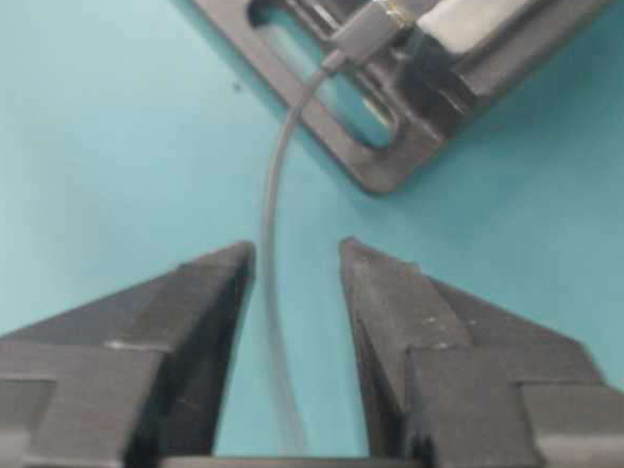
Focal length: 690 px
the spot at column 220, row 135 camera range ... 10.2in
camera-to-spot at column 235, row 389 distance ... 9.4in
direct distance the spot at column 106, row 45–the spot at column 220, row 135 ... 2.1in
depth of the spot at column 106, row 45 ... 10.2in
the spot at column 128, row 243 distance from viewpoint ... 9.7in
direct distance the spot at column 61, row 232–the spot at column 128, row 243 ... 0.9in
